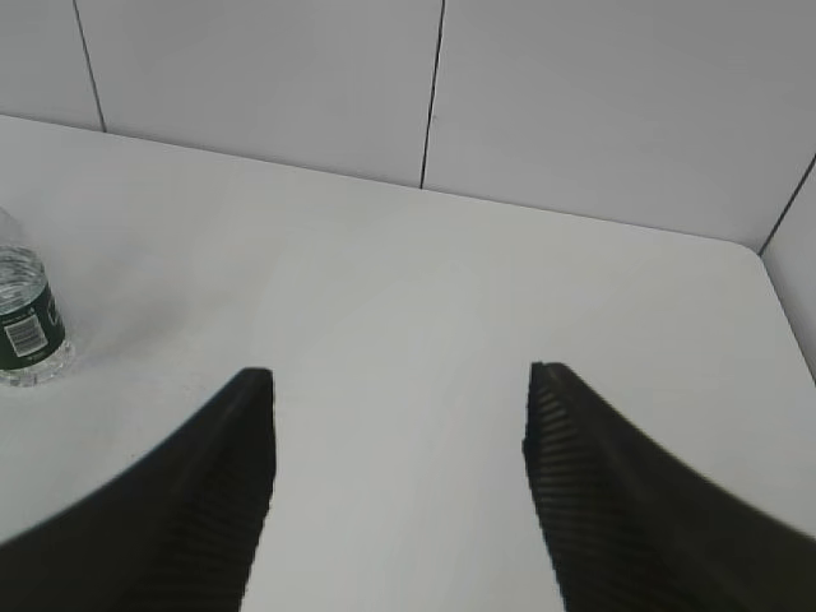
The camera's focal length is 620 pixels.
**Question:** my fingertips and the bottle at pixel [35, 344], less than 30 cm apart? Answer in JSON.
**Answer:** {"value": false}

